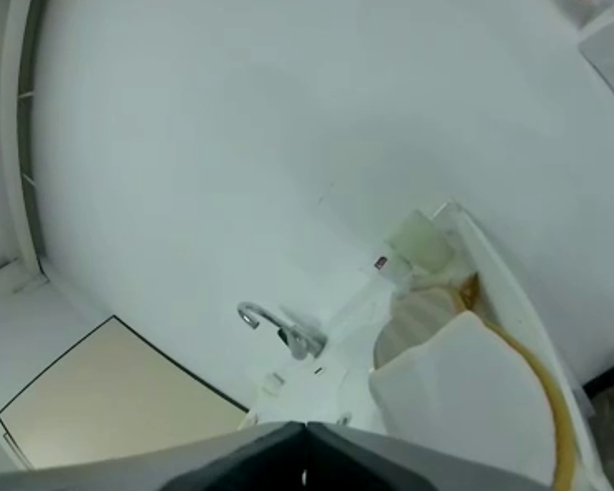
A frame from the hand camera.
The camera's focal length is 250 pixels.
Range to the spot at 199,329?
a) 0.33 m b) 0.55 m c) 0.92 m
c
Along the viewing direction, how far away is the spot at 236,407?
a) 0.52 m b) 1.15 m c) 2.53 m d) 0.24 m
b
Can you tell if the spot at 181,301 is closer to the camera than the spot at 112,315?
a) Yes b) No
a
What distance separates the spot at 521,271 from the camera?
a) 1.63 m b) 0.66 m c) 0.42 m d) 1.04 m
c
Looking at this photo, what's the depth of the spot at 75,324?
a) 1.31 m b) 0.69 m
a
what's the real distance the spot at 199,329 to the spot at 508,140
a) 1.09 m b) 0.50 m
a
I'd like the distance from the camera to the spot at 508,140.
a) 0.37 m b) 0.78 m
a
